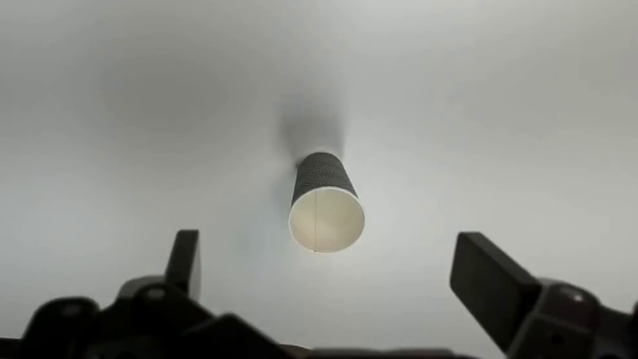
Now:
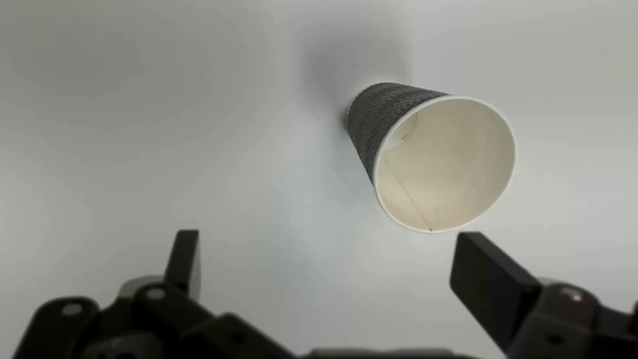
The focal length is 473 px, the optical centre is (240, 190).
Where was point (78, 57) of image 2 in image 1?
[141, 97]
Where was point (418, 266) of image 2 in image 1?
[331, 265]
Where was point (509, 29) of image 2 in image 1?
[409, 136]
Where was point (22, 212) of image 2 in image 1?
[87, 179]
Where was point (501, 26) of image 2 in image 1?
[404, 133]
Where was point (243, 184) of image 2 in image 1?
[228, 191]
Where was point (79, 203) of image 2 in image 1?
[123, 181]
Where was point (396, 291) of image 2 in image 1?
[314, 278]
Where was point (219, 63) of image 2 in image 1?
[226, 118]
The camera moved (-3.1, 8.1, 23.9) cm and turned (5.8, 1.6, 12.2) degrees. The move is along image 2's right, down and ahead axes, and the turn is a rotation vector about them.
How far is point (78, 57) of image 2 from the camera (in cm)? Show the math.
Match in image 1: (141, 97)
Lens distortion: small
Corrected for the turn = (141, 97) rotated by (-5.8, -1.6, -12.2) degrees = (116, 169)
Disparity in y = 169 − 57 = 112 px
Pixels from centre = 169 − 190 = -21 px
Depth = (focal length × move down − pixels from centre × move ahead) / disparity = (473 × 8.1 − (-21) × 23.9) / 112 = (3831.3 − (-501.9)) / 112 = 4333.2 / 112 = 38.7 cm
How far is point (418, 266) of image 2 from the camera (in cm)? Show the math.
Match in image 1: (331, 265)
Lens distortion: small
Corrected for the turn = (331, 265) rotated by (-5.8, -1.6, -12.2) degrees = (338, 294)
Disparity in x = 338 − 418 = -80 px
Pixels from centre = 338 − 240 = 98 px
Depth = (focal length × move right − pixels from centre × move ahead) / disparity = (473 × (-3.1) − 98 × 23.9) / (-80) = (-1466.3 − 2342.2) / (-80) = -3808.5 / (-80) = 47.6 cm
